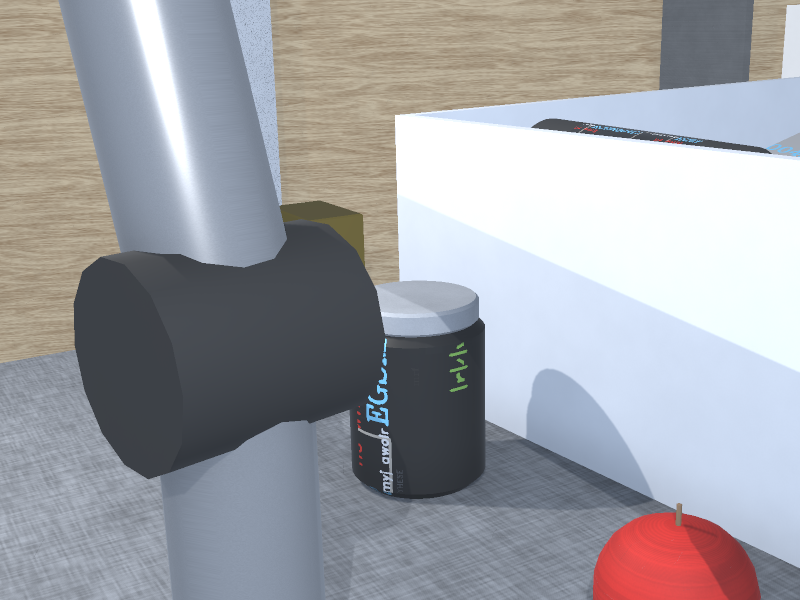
depth of the jar at [424, 394]
[cm]

about 61.5 centimeters

Using depth, how far is the spot at pixel [388, 327] from the jar at [424, 394], in cm?

about 4.7 centimeters

Is distance camera to the spot at pixel [742, 326] smaller than 30 centimeters?

no

If I'm looking through this camera, how far away is the spot at pixel [388, 327], in cm?

about 61.0 centimeters

